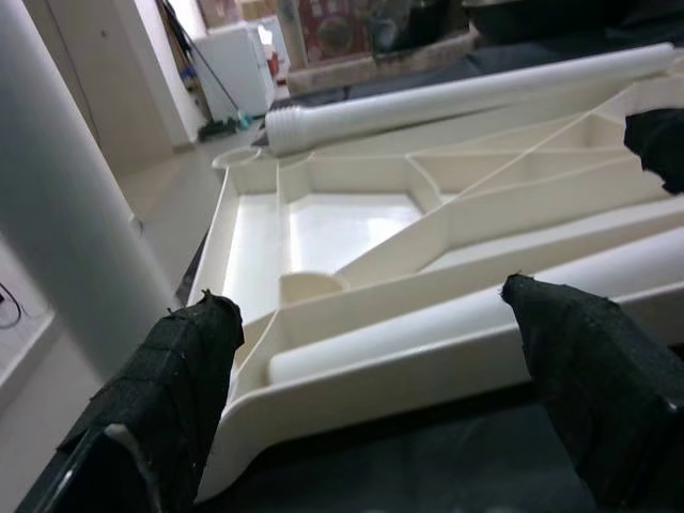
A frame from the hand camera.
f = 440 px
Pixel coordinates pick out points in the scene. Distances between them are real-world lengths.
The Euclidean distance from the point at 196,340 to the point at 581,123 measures 0.394 m.
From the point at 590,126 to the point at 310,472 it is 0.359 m.
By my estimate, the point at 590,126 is 0.372 m from the camera.
